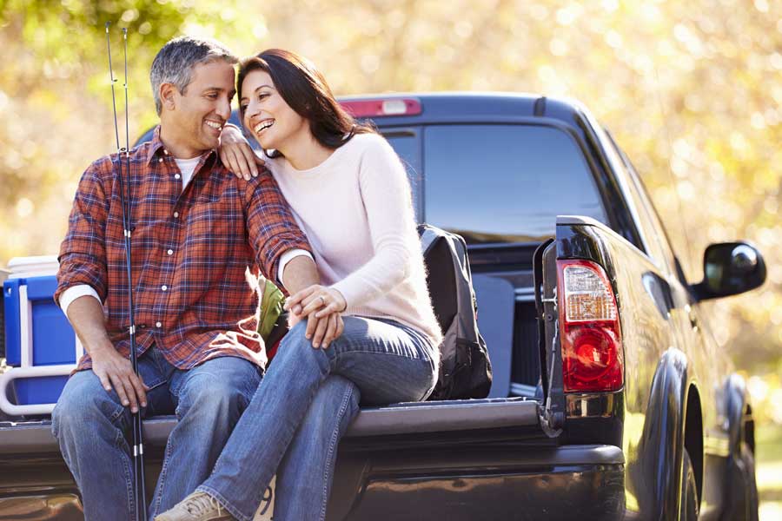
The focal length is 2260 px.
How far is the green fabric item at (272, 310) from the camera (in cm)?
792.2
